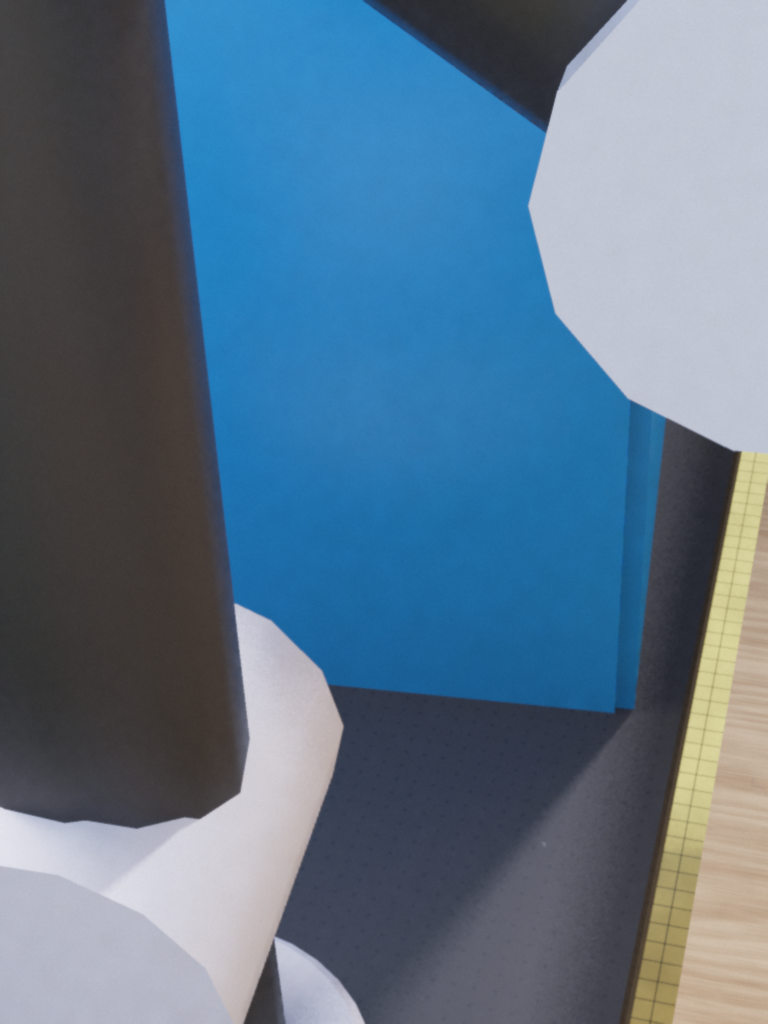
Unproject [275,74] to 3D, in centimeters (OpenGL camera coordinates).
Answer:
(-3.8, 15.4, -61.8)

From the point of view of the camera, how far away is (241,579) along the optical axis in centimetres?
77.1

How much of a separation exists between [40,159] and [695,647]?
1.721 feet

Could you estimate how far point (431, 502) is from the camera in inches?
28.52

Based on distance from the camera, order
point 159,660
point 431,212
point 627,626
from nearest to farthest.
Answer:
1. point 159,660
2. point 431,212
3. point 627,626

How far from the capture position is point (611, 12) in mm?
314

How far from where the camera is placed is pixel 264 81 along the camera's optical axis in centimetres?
62.1

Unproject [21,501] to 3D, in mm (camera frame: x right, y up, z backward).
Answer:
(-82, 2, -397)

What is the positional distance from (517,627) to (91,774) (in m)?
0.334

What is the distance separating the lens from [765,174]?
0.315 m

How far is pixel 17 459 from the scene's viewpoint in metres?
0.390

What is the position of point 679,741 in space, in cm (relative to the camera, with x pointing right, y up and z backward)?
(12.9, -10.0, -76.5)

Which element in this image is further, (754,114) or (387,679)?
(387,679)

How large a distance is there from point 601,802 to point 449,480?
0.151 meters

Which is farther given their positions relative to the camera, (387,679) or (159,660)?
(387,679)

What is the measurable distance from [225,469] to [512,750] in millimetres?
174

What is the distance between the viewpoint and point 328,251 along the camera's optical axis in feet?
2.162

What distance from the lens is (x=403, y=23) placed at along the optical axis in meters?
0.341

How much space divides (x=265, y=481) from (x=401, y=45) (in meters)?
0.205

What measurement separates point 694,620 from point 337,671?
0.170 meters

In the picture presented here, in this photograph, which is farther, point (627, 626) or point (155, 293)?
point (627, 626)

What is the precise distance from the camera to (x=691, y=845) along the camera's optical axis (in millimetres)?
1535

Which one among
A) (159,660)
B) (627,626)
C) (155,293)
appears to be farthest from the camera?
(627,626)
